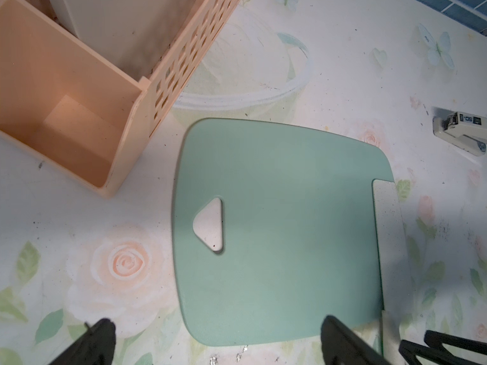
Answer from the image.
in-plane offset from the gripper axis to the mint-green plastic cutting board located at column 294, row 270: 3.6 inches right and 4.2 inches down
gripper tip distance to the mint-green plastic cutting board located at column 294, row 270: 7.6 inches
